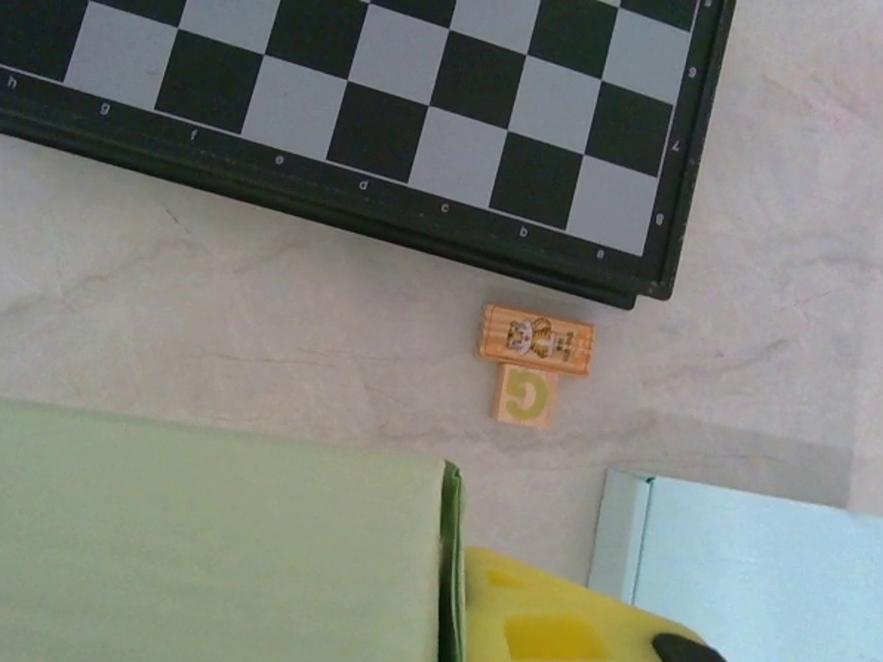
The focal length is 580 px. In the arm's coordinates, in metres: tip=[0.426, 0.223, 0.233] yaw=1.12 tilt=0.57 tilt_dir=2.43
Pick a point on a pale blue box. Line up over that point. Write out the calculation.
Pale blue box: pixel (788, 585)
Going straight down, the gripper lands at: (364, 464)
Error right in the image: about 0.208 m
Error up in the image: about -0.062 m
Image right, in the arm's axes = (cos(yaw), sin(yaw)) = (cos(1.12), sin(1.12)) = (0.436, 0.900)
Image up, in the arm's axes = (-sin(yaw), cos(yaw)) = (-0.900, 0.436)
Move = error right * image right + error up * image up = 0.208 * (0.436, 0.900) + (-0.062) * (-0.900, 0.436) = (0.146, 0.160) m
Goal = tip + move = (0.426, 0.223) + (0.146, 0.160) = (0.572, 0.383) m
Distance to move = sqrt(0.146^2 + 0.160^2) = 0.217 m
Lined up before moving (within 0.02 m)? 0.217 >= 0.02, so no
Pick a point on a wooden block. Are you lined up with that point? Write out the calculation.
Wooden block: pixel (528, 339)
Going straight down, the gripper lands at: (364, 464)
Error right in the image: about 0.084 m
Error up in the image: about 0.064 m
Image right, in the arm's axes = (cos(yaw), sin(yaw)) = (cos(1.12), sin(1.12)) = (0.436, 0.900)
Image up, in the arm's axes = (-sin(yaw), cos(yaw)) = (-0.900, 0.436)
Move = error right * image right + error up * image up = 0.084 * (0.436, 0.900) + 0.064 * (-0.900, 0.436) = (-0.021, 0.104) m
Goal = tip + move = (0.426, 0.223) + (-0.021, 0.104) = (0.405, 0.327) m
Distance to move = sqrt((-0.021)^2 + 0.104^2) = 0.106 m
Lined up (within 0.02 m)? 0.106 >= 0.02, so no
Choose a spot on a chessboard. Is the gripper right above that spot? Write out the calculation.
Chessboard: pixel (511, 136)
Going straight down, the gripper lands at: (364, 464)
Error right in the image: about 0.068 m
Error up in the image: about 0.158 m
Image right, in the arm's axes = (cos(yaw), sin(yaw)) = (cos(1.12), sin(1.12)) = (0.436, 0.900)
Image up, in the arm's axes = (-sin(yaw), cos(yaw)) = (-0.900, 0.436)
Move = error right * image right + error up * image up = 0.068 * (0.436, 0.900) + 0.158 * (-0.900, 0.436) = (-0.113, 0.130) m
Goal = tip + move = (0.426, 0.223) + (-0.113, 0.130) = (0.313, 0.353) m
Distance to move = sqrt((-0.113)^2 + 0.130^2) = 0.172 m
Lined up (within 0.02 m)? 0.172 >= 0.02, so no
